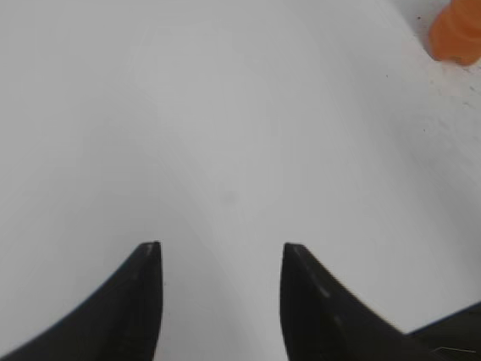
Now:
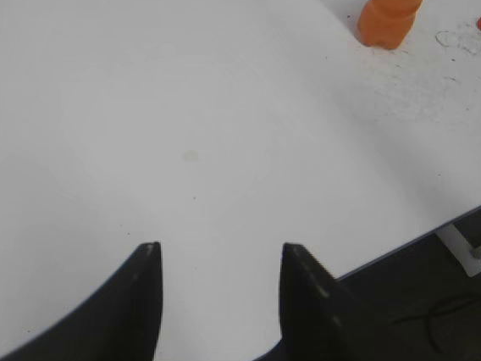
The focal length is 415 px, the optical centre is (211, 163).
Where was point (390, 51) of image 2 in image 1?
[465, 68]
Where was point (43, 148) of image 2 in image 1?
[87, 183]
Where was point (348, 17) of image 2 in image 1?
[418, 18]
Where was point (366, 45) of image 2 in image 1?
[436, 59]
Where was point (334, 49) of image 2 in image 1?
[398, 64]
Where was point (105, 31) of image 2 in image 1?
[144, 38]
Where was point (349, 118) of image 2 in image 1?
[407, 157]
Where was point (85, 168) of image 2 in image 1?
[128, 207]
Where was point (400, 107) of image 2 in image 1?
[467, 144]
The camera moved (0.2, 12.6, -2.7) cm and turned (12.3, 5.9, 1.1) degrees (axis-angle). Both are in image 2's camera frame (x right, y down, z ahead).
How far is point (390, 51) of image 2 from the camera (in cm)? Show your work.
Same point in image 1: (465, 68)
Lens distortion: small
Corrected for the turn = (465, 68) rotated by (-12.3, -5.9, -1.1) degrees = (403, 157)
Disparity in y = 157 - 51 = 106 px
Pixels from centre = 157 - 163 = -6 px
Depth = (focal length * move down - pixels from centre * move ahead) / disparity = (415 * 12.6 - (-6) * (-2.7)) / 106 = (5229 - 16.2) / 106 = 5212.8 / 106 = 49.2 cm
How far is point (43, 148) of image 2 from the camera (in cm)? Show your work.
Same point in image 1: (87, 183)
Lens distortion: small
Corrected for the turn = (87, 183) rotated by (-12.3, -5.9, -1.1) degrees = (35, 280)
Disparity in y = 280 - 148 = 132 px
Pixels from centre = 280 - 163 = 117 px
Depth = (focal length * move down - pixels from centre * move ahead) / disparity = (415 * 12.6 - 117 * (-2.7)) / 132 = (5229 - (-315.9)) / 132 = 5544.9 / 132 = 42.0 cm
